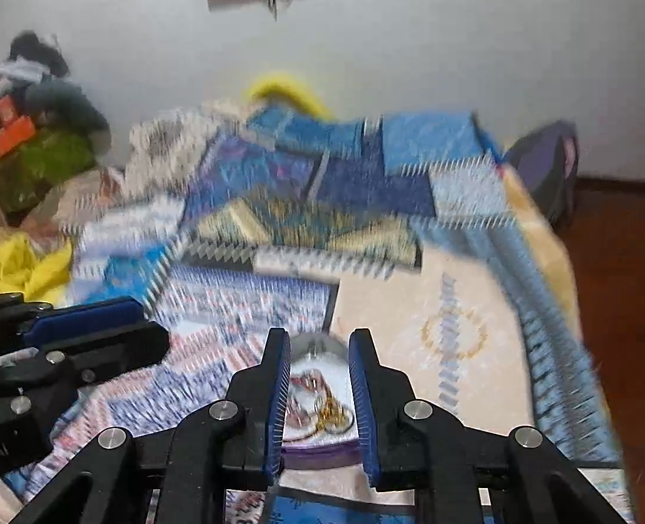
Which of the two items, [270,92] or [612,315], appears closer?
[612,315]

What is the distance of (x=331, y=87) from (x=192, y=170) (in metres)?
0.938

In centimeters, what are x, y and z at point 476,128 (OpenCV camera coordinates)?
(31.1, -26.6, 65.2)

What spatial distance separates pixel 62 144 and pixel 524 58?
80.62 inches

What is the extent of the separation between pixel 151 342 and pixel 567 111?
1687mm

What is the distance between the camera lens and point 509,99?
1.230 meters

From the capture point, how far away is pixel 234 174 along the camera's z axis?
580mm

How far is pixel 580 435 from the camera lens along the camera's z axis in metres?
0.193

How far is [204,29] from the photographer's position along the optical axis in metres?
1.186

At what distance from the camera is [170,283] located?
34.8 centimetres

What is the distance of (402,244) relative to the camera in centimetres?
36.8

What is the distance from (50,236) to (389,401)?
114.6 cm

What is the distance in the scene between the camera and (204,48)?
1242 mm

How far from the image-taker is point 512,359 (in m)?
0.251

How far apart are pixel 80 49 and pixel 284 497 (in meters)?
1.913

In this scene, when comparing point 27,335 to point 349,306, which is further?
point 349,306

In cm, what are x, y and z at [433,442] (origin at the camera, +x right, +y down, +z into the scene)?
(2.4, 3.9, 6.8)

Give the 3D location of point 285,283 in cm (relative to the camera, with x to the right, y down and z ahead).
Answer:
(-3.4, 2.0, 33.5)

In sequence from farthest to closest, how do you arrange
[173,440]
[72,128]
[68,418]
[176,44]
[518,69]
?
[72,128], [176,44], [518,69], [68,418], [173,440]

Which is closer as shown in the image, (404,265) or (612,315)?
(404,265)

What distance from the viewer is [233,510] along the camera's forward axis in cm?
18.9

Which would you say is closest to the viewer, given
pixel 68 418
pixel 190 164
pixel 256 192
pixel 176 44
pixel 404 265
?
pixel 68 418

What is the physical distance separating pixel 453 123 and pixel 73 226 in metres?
1.032
